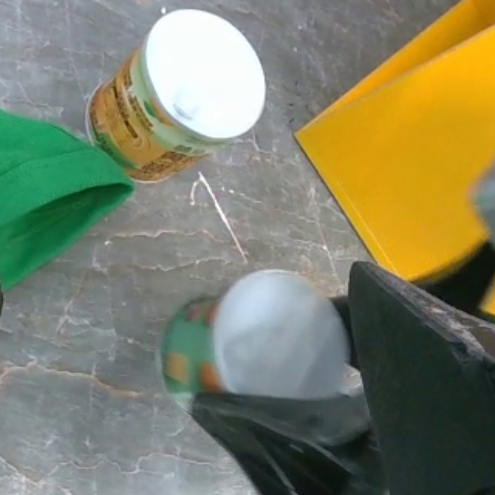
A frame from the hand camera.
the white lid at (x=204, y=67) breadth: 7.4 cm
distance between the white-lidded small can at (x=187, y=92) and the white lid at (x=204, y=67): 1.9 cm
lens-to-white-lidded small can at (x=187, y=92) distance: 31.5 cm
camera range to the white lid at (x=204, y=67): 32.3 cm
